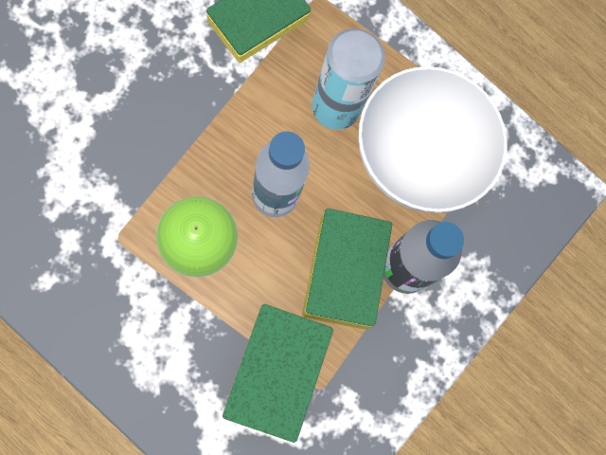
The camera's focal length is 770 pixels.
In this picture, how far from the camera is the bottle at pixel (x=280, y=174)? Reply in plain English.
That's 666 mm.

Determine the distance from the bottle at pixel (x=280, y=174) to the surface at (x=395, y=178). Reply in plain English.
Just about 180 mm.

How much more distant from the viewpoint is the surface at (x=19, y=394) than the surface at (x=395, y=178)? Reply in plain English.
The surface at (x=19, y=394) is farther by 821 mm.

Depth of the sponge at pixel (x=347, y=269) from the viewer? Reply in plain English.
742 mm.

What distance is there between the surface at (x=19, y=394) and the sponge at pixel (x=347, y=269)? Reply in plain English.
Estimated: 1131 mm.

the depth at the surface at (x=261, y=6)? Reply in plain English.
It's roughly 810 mm from the lens.

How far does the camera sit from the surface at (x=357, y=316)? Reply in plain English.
Around 733 mm.

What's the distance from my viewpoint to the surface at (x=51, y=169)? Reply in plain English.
776 mm from the camera.

